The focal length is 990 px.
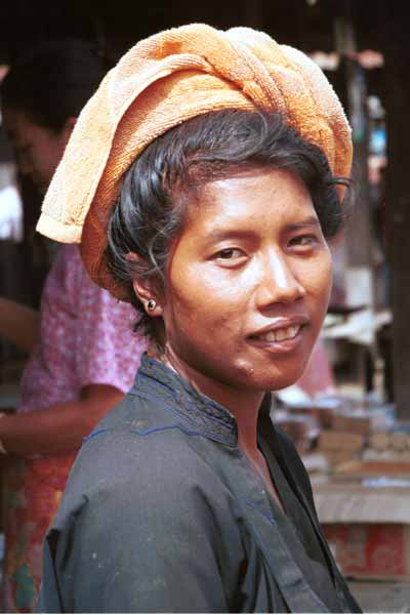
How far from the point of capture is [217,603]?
117 cm

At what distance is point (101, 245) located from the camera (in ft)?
4.96

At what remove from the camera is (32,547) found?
249 centimetres

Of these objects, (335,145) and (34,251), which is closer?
(335,145)

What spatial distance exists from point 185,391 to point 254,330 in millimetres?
142

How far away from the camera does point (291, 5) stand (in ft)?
20.1

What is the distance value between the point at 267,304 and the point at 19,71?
1.45 meters

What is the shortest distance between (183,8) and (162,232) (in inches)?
168

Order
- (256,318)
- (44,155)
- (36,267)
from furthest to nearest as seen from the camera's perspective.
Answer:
1. (36,267)
2. (44,155)
3. (256,318)

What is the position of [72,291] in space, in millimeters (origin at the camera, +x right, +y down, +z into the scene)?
(-316, -38, 2365)

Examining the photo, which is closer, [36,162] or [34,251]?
[36,162]

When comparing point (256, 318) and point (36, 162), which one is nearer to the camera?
point (256, 318)

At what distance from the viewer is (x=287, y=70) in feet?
4.94

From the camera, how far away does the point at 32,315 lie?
9.27 ft

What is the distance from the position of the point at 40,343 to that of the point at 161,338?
3.52 feet

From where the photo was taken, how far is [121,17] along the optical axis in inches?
217

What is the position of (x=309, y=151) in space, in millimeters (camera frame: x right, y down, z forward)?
(150, -225, 1431)

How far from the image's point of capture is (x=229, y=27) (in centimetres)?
538

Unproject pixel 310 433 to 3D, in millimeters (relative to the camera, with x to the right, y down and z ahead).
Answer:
(496, 593, 4695)

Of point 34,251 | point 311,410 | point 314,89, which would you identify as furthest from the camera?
point 34,251

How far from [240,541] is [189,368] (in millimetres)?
278

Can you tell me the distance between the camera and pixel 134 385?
1.40 meters

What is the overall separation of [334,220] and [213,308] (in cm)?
38
